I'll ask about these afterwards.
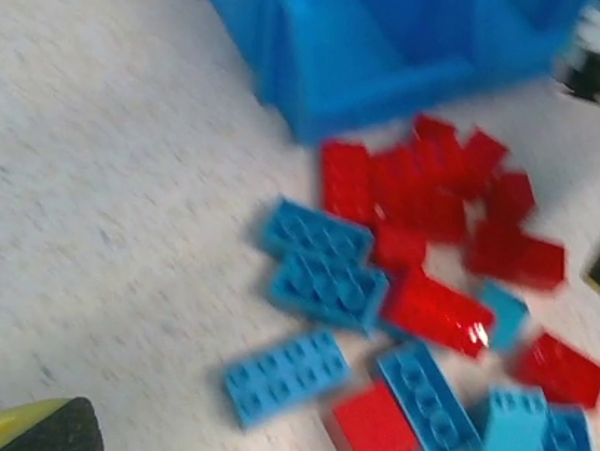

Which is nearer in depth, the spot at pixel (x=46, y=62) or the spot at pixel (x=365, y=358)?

spot at pixel (x=365, y=358)

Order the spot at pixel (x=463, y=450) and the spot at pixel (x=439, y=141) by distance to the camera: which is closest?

spot at pixel (x=463, y=450)

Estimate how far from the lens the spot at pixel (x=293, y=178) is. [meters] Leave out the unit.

0.408

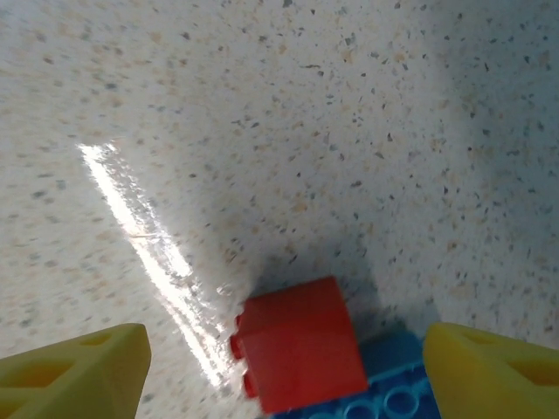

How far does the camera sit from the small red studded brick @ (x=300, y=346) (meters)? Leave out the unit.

0.113

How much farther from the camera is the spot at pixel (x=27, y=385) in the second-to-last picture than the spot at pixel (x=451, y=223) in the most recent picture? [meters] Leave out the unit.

0.179

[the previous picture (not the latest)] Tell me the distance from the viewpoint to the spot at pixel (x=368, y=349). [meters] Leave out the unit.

0.345

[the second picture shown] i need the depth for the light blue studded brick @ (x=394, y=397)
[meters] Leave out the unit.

0.129

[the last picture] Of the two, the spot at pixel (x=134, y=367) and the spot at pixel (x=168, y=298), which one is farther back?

spot at pixel (x=168, y=298)

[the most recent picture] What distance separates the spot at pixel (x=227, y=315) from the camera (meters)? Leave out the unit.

0.146

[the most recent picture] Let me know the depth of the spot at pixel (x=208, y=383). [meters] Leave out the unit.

0.151

